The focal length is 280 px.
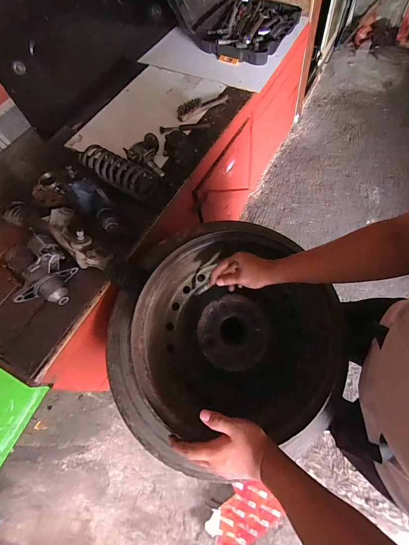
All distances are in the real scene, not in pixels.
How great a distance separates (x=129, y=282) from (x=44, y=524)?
1.135 metres

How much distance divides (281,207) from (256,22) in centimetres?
87.4

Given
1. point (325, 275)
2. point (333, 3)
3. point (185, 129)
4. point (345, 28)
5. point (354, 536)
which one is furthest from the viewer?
point (345, 28)

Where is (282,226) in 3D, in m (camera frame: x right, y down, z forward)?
(0.435, -0.262, 1.484)

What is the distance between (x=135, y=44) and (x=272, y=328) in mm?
1221

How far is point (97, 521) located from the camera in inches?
49.16

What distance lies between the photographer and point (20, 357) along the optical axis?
727mm

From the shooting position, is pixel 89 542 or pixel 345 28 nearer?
pixel 89 542

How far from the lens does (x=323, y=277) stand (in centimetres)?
47.8

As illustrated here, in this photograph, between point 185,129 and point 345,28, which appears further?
point 345,28

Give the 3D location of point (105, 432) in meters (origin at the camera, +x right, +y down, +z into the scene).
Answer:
(-0.376, 0.607, 1.268)

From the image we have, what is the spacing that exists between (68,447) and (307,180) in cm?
166.2

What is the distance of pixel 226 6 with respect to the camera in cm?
103.7

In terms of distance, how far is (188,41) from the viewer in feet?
3.457

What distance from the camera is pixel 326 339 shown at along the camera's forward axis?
623 mm

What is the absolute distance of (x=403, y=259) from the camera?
387mm

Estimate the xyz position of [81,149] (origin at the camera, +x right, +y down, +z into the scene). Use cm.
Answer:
(-40.7, -41.8, 92.0)

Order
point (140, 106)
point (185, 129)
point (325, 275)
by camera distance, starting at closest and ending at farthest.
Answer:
point (325, 275), point (185, 129), point (140, 106)

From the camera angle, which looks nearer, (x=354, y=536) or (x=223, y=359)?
(x=354, y=536)

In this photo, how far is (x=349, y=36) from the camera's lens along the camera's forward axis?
1.799 metres

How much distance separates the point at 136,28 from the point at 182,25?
0.627 ft

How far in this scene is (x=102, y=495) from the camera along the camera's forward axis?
4.175 ft

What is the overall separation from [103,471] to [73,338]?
0.837 m
